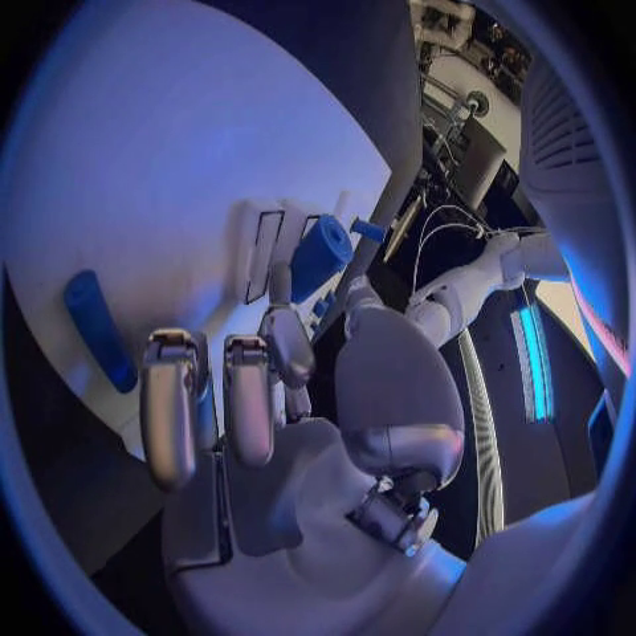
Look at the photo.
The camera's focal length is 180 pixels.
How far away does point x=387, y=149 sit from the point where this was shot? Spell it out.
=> Nineteen centimetres
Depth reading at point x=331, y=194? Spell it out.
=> Fifteen centimetres
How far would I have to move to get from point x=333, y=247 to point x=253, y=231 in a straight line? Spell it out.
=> Five centimetres
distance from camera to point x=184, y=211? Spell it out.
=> Six centimetres
